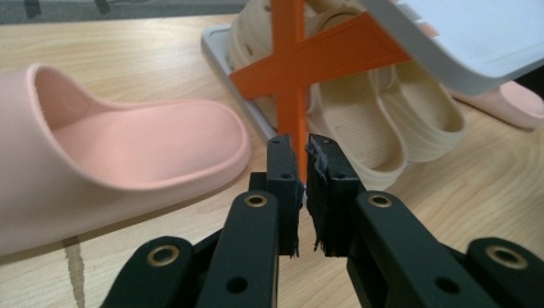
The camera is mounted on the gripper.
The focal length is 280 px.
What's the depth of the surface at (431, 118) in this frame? Relative to the camera, the surface at (431, 118) sits at a depth of 31.1 cm.
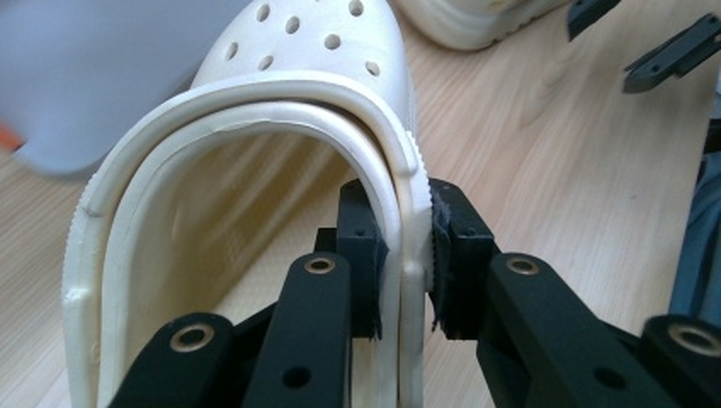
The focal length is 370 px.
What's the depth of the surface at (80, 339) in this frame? Relative to the camera, the surface at (80, 339) sits at a depth of 8.9 cm.
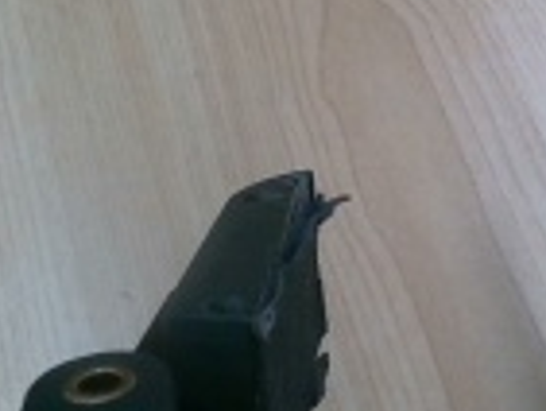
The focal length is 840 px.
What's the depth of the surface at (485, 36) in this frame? Relative to the camera, the surface at (485, 36) sits at a depth of 17.7 cm.
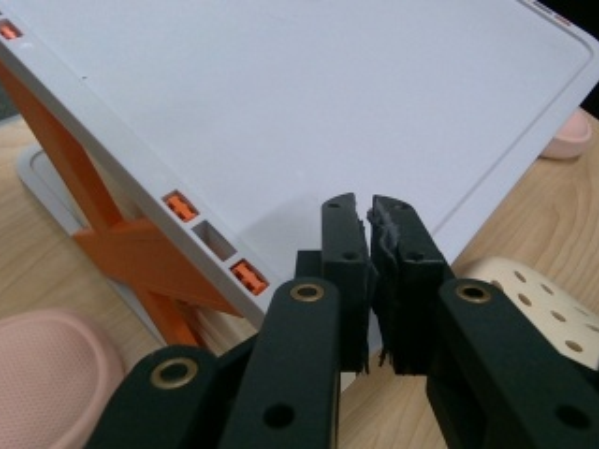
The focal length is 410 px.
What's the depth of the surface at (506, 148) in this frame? Relative to the camera, the surface at (506, 148) sits at a depth of 15.1 cm.
